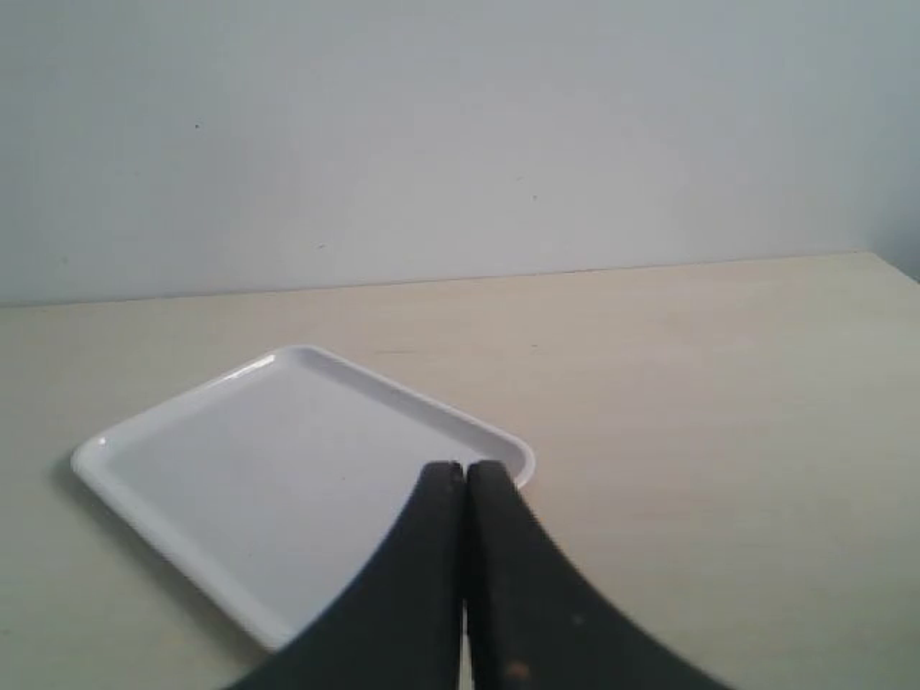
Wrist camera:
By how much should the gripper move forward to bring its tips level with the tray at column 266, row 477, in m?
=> 0.287
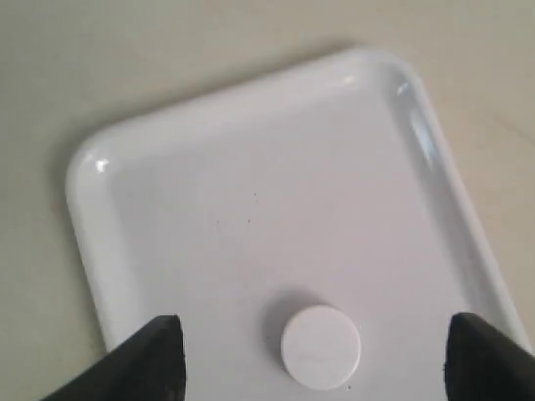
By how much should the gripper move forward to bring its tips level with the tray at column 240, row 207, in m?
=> 0.146
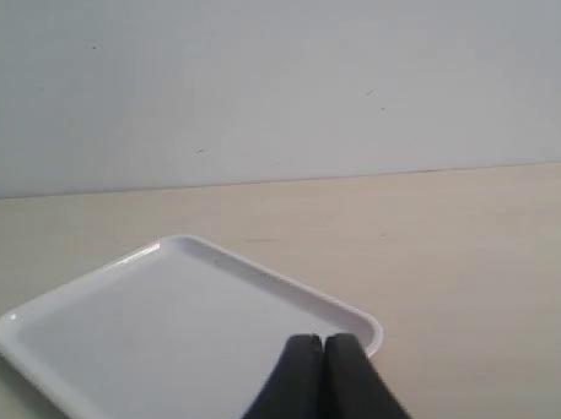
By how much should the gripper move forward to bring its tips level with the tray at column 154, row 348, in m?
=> 0.287
